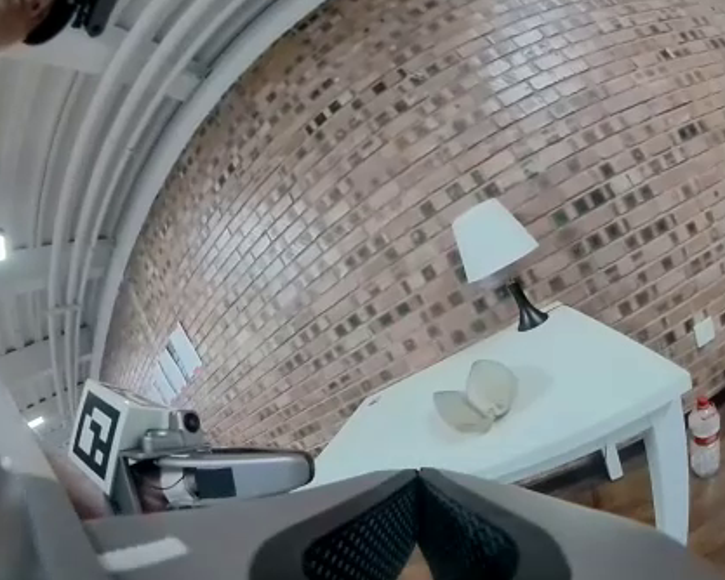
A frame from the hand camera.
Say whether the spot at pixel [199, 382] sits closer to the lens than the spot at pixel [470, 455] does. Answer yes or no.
no
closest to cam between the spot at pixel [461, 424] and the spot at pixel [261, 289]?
the spot at pixel [461, 424]
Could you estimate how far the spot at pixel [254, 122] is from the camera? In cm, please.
around 114.4 centimetres
